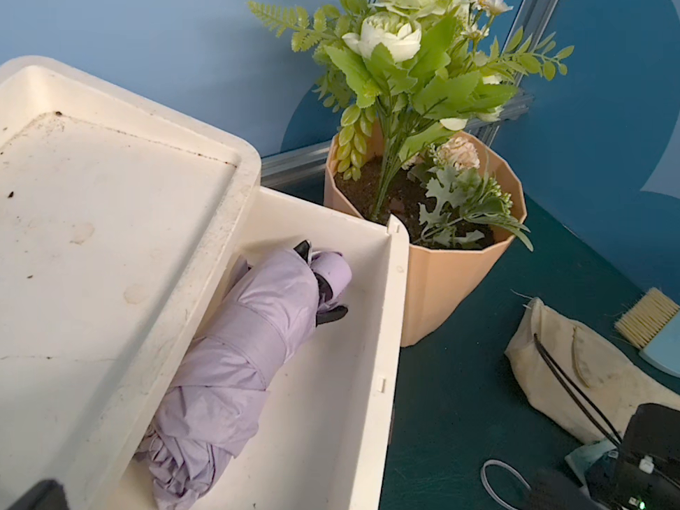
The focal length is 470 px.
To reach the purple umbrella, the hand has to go left.
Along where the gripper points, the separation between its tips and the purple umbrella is 5.0 inches.
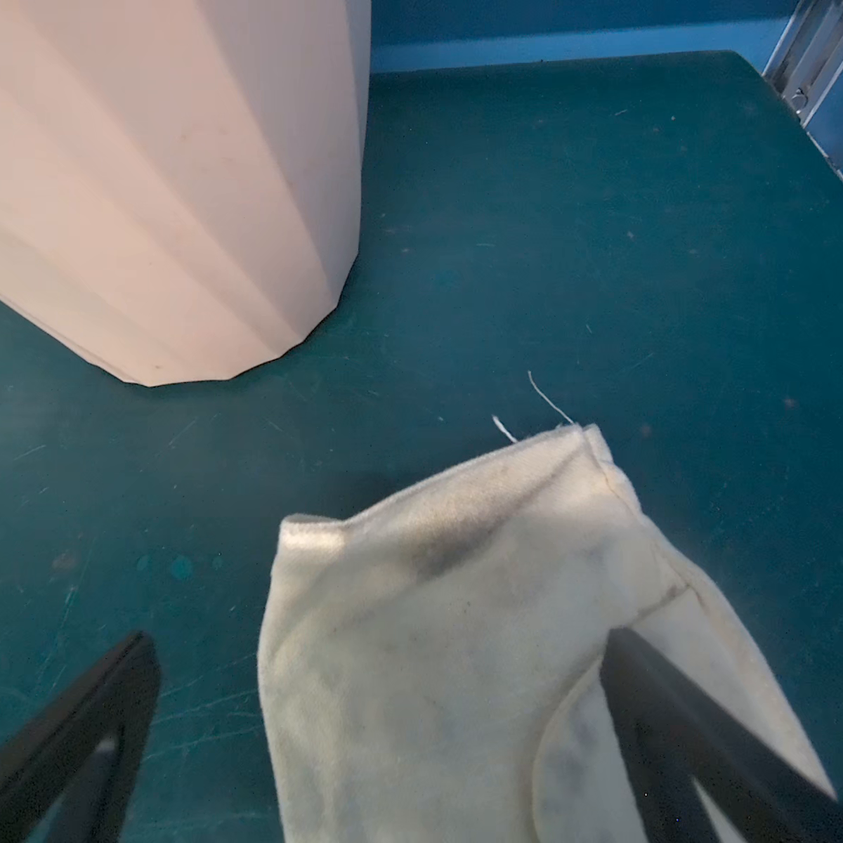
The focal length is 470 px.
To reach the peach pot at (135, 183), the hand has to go left.
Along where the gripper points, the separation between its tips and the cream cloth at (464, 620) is 1.7 inches.
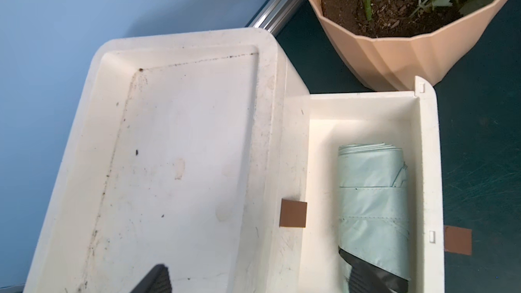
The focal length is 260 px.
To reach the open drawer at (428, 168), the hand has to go right.
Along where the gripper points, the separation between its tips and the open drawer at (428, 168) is 4.6 inches.
